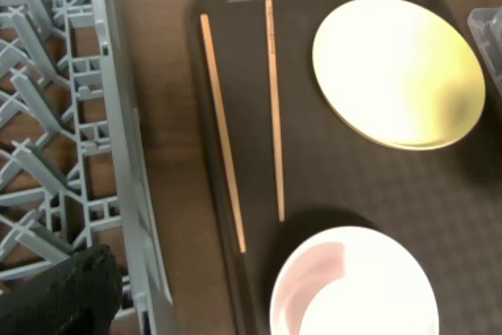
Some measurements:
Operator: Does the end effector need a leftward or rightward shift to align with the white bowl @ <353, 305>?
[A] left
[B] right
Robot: [B] right
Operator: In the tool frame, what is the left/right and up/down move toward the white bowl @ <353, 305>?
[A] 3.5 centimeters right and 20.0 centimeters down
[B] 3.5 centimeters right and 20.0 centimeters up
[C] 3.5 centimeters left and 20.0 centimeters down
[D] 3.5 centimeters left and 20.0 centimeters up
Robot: [A] 3.5 centimeters right and 20.0 centimeters down
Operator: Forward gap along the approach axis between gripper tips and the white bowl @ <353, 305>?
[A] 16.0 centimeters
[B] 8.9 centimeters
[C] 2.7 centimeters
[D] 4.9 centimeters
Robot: [A] 16.0 centimeters
